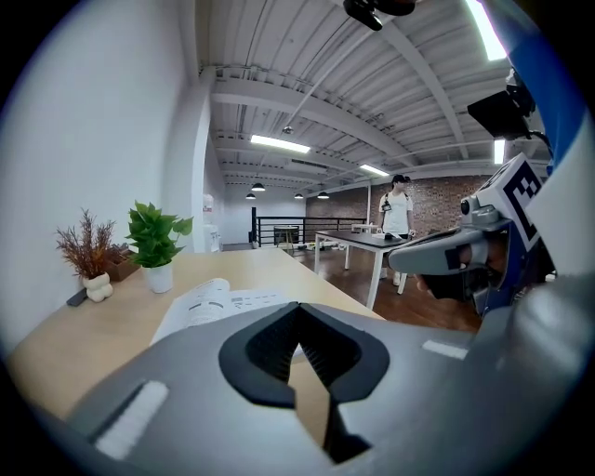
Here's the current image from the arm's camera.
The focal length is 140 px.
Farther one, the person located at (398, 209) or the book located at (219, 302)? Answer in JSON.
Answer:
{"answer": "person"}
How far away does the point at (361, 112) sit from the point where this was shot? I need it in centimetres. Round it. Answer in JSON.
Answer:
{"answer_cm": 197}
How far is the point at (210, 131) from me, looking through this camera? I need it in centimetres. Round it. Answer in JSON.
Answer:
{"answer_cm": 241}
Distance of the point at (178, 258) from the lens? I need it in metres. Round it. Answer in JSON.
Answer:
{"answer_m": 0.69}
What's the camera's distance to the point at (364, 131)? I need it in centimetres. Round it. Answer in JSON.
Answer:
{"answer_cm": 222}
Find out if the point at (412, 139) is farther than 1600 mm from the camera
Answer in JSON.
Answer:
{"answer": true}
